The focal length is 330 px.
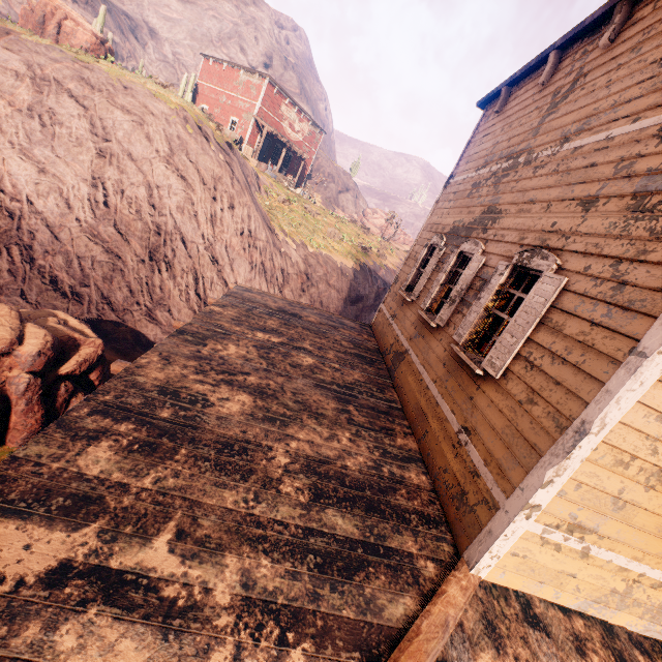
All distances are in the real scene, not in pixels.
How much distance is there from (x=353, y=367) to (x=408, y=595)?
178 inches

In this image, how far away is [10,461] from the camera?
2855mm

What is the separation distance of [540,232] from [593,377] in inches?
95.4

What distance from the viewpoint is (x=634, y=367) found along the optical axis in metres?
2.63

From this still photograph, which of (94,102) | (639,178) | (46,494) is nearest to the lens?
(46,494)

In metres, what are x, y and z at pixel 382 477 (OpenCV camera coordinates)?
(0.65, 1.86, 4.20)

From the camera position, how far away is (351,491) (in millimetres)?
3799

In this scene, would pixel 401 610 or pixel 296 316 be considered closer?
pixel 401 610

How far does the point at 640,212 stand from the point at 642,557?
11.1 feet

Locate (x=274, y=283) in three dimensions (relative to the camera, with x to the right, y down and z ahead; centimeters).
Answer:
(-296, -247, 1736)

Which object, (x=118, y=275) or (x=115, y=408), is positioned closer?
(x=115, y=408)

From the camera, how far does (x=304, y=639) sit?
236 centimetres

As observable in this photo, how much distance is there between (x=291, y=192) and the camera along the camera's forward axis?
88.8 feet

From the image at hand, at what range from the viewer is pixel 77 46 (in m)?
16.7

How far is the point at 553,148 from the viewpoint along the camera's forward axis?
503 centimetres

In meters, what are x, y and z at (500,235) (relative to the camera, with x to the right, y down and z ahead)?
(2.80, -1.58, 5.48)

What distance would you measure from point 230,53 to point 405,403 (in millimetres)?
69472

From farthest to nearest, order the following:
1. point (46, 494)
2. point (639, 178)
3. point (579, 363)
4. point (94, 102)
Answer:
point (94, 102) → point (639, 178) → point (579, 363) → point (46, 494)

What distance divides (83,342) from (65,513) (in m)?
6.82

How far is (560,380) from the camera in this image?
3238 millimetres

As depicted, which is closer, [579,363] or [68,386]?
[579,363]

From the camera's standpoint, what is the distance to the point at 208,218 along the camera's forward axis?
14664mm

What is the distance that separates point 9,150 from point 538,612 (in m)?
17.9
